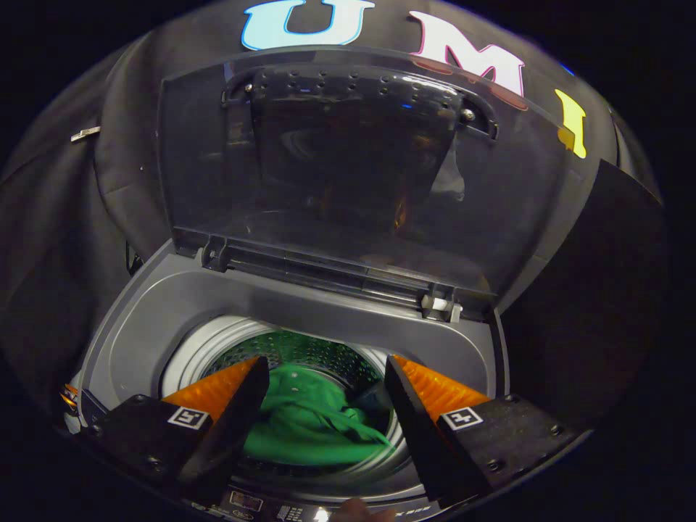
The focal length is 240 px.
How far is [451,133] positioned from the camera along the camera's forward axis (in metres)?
0.138

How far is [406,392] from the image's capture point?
4.12 inches

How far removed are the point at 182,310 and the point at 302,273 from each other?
0.145m

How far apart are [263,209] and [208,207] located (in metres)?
0.063

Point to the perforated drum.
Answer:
[303,348]

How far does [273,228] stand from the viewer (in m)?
0.210

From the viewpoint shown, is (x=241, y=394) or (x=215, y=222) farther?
(x=215, y=222)

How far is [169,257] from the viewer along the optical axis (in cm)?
20.8

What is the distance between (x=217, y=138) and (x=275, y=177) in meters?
0.070

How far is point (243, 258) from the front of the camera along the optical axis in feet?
0.755

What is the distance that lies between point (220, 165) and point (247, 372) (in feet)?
0.622

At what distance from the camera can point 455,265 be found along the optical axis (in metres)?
0.217

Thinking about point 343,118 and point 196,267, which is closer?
point 343,118

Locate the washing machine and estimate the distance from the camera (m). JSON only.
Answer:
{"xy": [151, 320], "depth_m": 0.169}

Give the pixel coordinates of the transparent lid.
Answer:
[362,181]

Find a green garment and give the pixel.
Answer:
[310, 420]

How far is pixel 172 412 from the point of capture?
0.177 feet

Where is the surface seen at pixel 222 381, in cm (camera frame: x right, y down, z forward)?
(-6.7, 7.5, 9.9)

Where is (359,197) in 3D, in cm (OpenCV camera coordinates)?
(1.0, -5.8, 18.4)

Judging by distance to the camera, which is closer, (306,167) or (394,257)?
(306,167)

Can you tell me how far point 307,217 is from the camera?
7.92 inches
